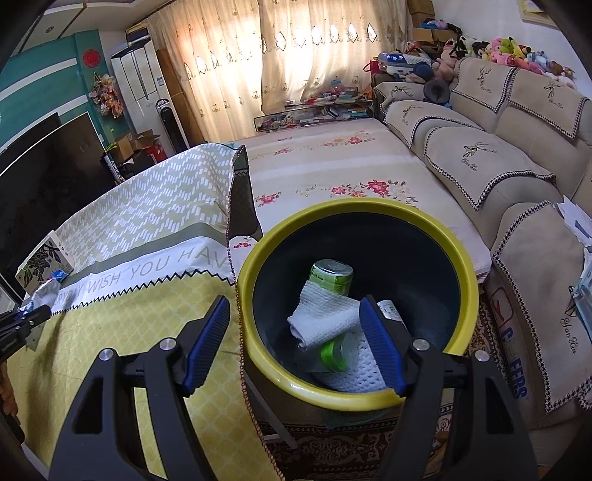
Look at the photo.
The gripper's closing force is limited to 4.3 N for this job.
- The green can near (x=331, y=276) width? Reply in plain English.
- Around 5.4 cm, I'd say.
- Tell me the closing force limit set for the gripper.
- The gripper's closing force is limited to 4.3 N.
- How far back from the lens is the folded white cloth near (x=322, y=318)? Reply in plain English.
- It's roughly 26.2 cm from the lens.
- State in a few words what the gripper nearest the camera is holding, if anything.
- Nothing; its jaws are open
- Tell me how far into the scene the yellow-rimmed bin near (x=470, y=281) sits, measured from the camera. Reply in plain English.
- It's roughly 15.7 cm from the lens.
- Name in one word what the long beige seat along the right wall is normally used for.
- Sitting
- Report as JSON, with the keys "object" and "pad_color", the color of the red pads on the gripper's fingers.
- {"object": "gripper finger pads", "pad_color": "blue, not red"}
